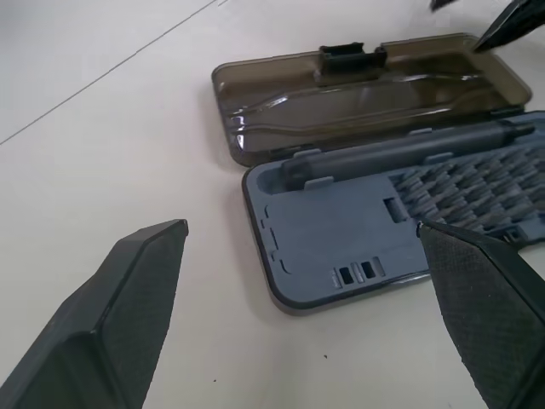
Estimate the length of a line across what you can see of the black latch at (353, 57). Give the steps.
Real span ≈ 2.0 cm
Endpoints: (352, 43), (355, 71)
Apparent span = √((355 - 352)² + (71 - 43)²) = 28 px
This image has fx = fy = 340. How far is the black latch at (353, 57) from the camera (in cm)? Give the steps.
Depth = focal length × real span / apparent span = 340 × 2.0 / 28 = 24.3 cm
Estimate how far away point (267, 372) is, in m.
0.13
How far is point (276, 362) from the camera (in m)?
0.14
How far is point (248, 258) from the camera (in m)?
0.16
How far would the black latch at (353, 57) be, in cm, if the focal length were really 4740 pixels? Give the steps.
Depth = focal length × real span / apparent span = 4740 × 2.0 / 28 = 338.6 cm
